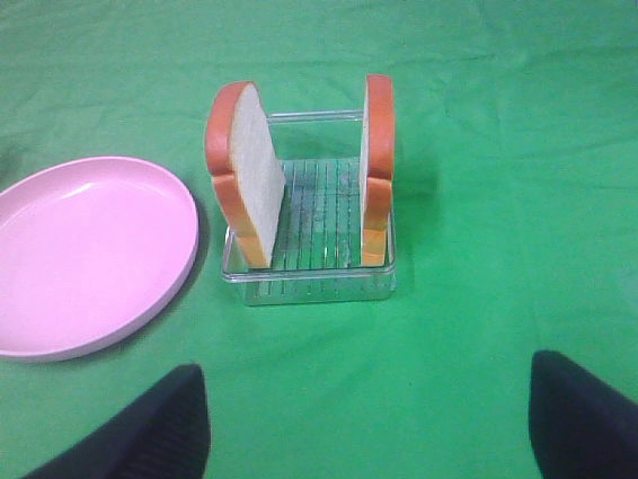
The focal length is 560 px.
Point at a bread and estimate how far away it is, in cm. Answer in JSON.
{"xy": [244, 166], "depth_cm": 41.5}
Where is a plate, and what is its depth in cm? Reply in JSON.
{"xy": [98, 231], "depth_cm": 50.4}
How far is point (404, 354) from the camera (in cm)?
41.6
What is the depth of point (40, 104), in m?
0.645
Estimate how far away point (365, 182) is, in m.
0.404
